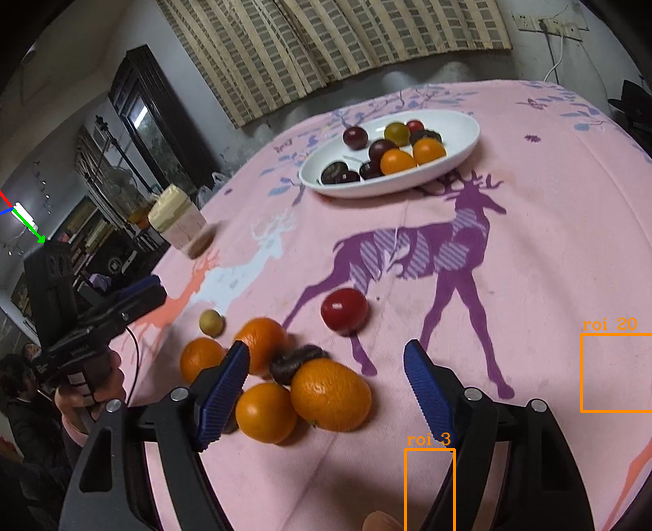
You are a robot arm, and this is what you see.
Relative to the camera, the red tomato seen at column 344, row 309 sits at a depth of 15.9 centimetres.
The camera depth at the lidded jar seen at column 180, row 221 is 35.0 centimetres.
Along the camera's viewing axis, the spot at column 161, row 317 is 32.3 centimetres out.
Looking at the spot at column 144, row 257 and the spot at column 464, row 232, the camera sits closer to the spot at column 464, row 232.
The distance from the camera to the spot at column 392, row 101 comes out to 48.4 centimetres.
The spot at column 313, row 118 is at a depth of 67.5 centimetres.
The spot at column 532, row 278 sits 12.5 centimetres from the camera.
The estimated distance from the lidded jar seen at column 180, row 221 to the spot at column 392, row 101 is 53.4 centimetres.
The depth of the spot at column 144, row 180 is 163.7 centimetres.
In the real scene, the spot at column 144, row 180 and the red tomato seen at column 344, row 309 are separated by 234.7 centimetres, point to point.
